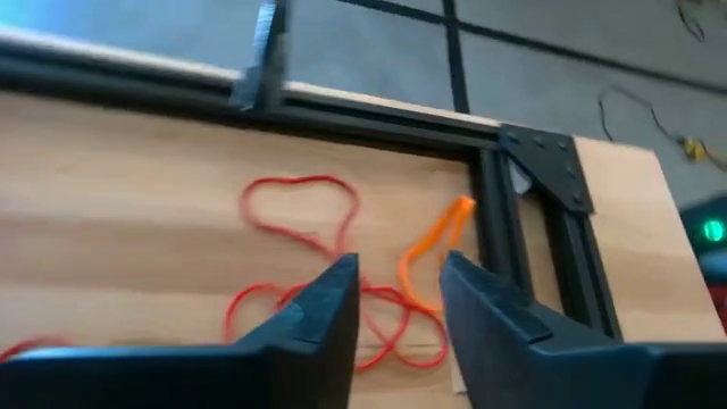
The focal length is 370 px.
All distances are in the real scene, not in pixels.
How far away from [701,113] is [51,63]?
2741 millimetres

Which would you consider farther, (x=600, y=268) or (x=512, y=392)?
(x=600, y=268)

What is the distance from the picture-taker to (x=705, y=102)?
6.790ft

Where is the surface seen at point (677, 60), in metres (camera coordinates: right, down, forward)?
(1.824, -0.853, 2.172)

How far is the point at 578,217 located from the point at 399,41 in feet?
4.910

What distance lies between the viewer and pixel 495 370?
0.070 metres

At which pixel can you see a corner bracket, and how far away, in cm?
(546, 170), 24.5 cm

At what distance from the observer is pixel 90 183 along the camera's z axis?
0.601 feet

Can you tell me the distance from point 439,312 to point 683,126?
2390 mm

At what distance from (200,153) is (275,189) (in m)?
0.046

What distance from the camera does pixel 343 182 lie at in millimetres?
221

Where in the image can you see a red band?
(299, 214)

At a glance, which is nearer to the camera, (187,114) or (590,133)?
(187,114)

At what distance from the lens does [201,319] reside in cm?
17.2

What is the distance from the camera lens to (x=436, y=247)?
0.728 ft

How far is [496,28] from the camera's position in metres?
1.796

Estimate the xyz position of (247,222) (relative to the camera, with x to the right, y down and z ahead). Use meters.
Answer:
(-0.066, 0.010, 0.197)

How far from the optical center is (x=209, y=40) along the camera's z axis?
1.103m

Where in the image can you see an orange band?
(437, 243)

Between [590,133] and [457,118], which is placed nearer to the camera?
[457,118]
